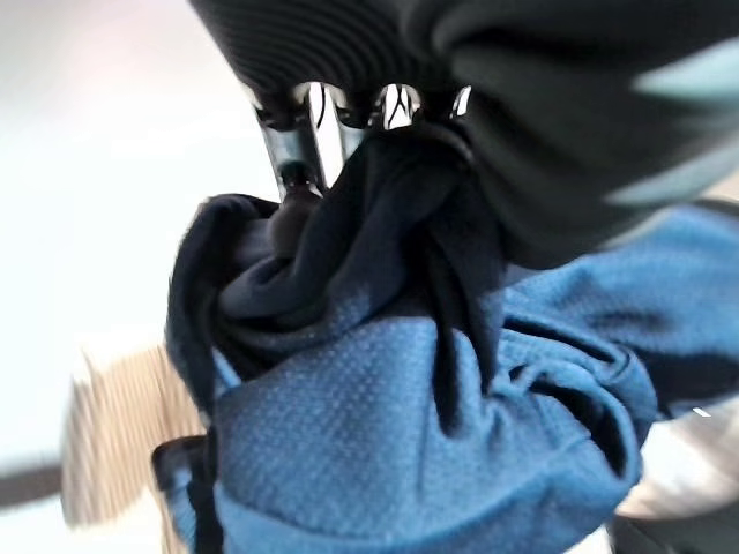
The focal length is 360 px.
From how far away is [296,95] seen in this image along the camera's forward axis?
0.101 meters

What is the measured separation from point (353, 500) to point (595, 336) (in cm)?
7.1

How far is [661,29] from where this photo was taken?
0.132 ft

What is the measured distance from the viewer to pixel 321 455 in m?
0.072

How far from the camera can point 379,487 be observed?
7.0 cm

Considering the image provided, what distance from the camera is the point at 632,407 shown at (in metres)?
0.092

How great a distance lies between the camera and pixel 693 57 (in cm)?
4.1

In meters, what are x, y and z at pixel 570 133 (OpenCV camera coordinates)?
(0.029, -0.025, 0.055)

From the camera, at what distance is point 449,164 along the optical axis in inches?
3.38

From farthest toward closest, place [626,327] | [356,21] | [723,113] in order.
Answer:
[626,327] → [356,21] → [723,113]

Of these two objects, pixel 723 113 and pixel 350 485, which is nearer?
pixel 723 113

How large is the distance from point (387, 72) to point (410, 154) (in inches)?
0.70

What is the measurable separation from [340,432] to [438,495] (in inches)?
0.94

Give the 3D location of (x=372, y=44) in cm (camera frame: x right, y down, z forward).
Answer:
(-0.1, -5.0, 7.2)

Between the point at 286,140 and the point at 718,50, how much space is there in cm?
10.6

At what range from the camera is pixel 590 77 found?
0.154 feet

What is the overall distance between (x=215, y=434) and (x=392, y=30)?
0.095 meters

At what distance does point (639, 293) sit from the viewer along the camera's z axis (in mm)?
96

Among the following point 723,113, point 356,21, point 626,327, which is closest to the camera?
point 723,113

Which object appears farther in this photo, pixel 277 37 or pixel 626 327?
pixel 626 327

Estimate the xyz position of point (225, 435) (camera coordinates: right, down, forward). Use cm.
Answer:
(-3.2, 2.9, 7.7)

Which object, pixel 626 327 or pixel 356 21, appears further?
pixel 626 327

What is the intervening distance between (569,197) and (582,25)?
0.096 ft
